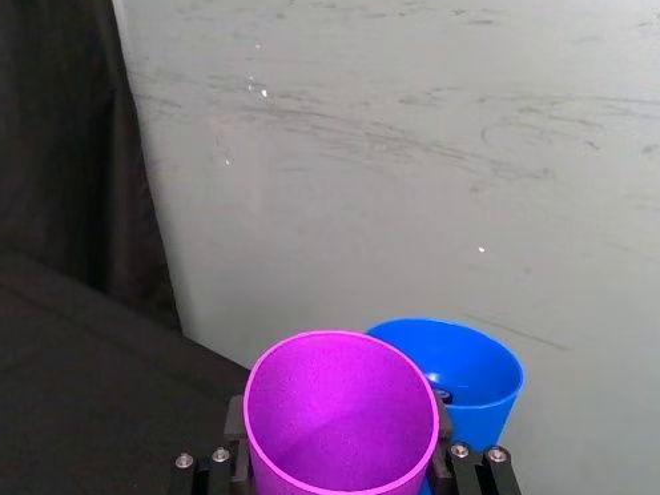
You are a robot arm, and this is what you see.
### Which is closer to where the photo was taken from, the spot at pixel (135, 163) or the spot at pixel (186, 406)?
spot at pixel (186, 406)

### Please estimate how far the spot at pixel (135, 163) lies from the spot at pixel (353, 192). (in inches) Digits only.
16.3

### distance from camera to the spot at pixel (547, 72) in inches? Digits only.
19.3

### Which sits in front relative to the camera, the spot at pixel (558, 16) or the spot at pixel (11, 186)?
spot at pixel (558, 16)

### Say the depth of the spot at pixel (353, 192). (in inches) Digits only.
26.6

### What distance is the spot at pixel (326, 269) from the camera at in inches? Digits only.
29.8

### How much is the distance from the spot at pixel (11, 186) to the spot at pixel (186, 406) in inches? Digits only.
19.5

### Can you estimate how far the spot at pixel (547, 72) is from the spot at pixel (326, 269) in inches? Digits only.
15.2

